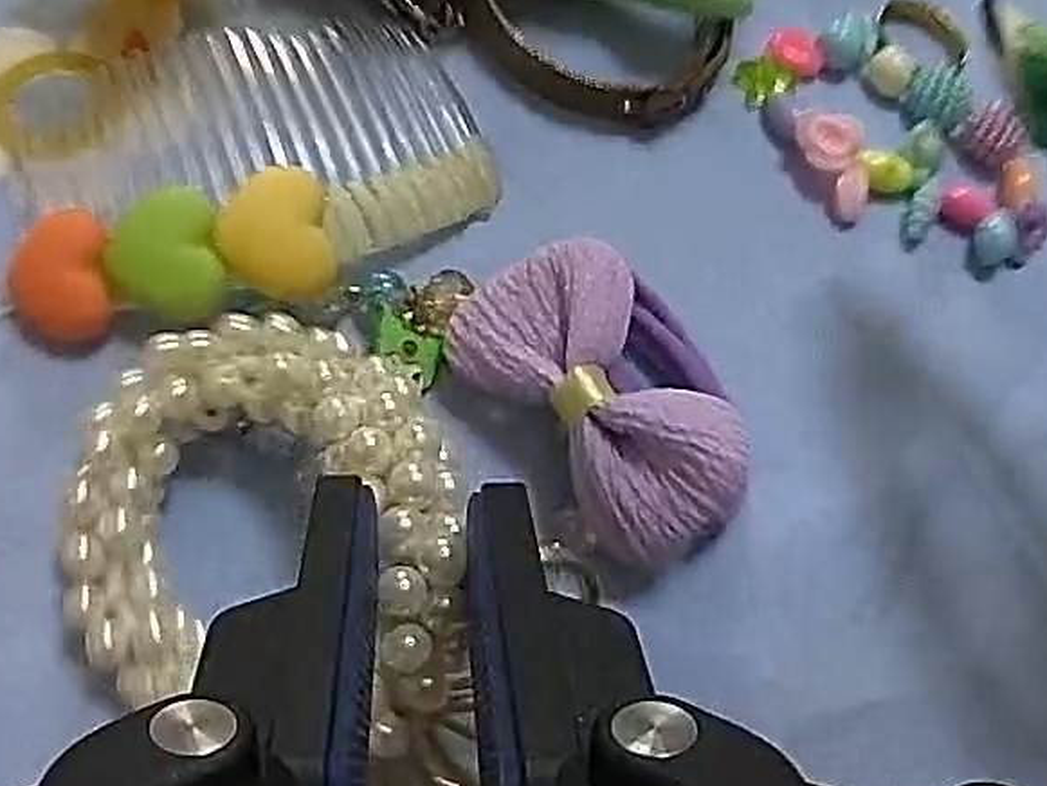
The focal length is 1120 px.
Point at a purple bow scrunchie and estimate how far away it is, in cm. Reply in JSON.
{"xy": [662, 458], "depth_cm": 15.1}
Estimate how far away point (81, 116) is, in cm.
19.2
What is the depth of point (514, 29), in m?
0.205
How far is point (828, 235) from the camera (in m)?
0.198
